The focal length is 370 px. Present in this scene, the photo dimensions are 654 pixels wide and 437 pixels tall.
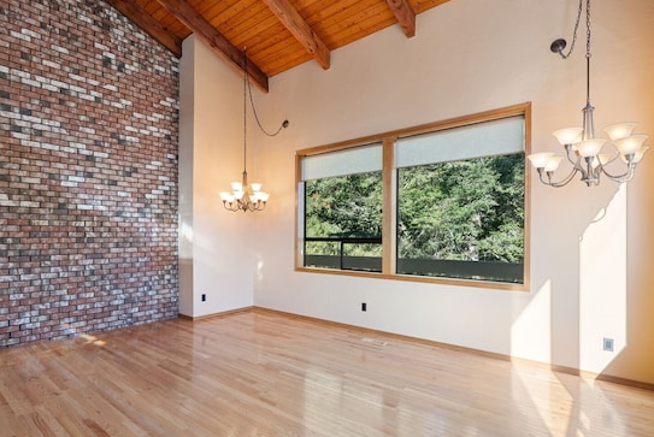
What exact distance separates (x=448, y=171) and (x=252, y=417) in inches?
131

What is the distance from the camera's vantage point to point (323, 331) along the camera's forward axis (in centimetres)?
482

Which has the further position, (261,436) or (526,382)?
(526,382)

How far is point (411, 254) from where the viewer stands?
4606mm

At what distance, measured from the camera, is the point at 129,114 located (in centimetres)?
506

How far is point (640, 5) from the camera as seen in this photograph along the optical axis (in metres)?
3.34

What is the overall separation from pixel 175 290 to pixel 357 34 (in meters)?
4.53

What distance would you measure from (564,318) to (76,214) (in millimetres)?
5570

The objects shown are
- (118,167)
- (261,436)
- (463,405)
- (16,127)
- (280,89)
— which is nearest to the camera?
(261,436)

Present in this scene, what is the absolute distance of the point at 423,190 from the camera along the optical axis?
15.0 ft

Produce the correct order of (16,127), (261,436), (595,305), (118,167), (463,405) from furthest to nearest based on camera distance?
1. (118,167)
2. (16,127)
3. (595,305)
4. (463,405)
5. (261,436)

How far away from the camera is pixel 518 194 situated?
12.9ft

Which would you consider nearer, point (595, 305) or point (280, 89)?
point (595, 305)

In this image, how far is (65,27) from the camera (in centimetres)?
448

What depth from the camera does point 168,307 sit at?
5375 millimetres

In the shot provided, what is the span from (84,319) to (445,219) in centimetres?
468

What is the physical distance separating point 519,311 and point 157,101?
5.45 meters

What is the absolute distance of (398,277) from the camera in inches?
181

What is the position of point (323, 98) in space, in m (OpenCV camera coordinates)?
(-0.07, -1.76, 5.46)

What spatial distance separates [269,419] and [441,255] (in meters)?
2.76

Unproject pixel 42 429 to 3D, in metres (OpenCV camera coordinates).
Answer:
(-1.88, 1.39, 2.25)

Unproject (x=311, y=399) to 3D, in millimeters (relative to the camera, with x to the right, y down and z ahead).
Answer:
(-127, 1425, 2814)

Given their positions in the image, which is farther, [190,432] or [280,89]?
[280,89]
